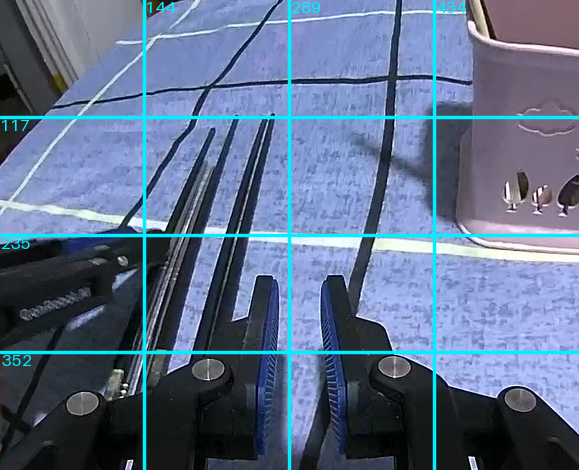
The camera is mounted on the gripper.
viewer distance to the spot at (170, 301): 21.8 cm
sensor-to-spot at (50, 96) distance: 166.8 cm
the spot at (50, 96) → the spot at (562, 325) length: 210.7 cm
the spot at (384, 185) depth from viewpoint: 23.5 cm
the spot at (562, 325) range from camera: 15.4 cm
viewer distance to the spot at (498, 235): 18.9 cm
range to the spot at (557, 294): 16.4 cm
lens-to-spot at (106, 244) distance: 19.5 cm
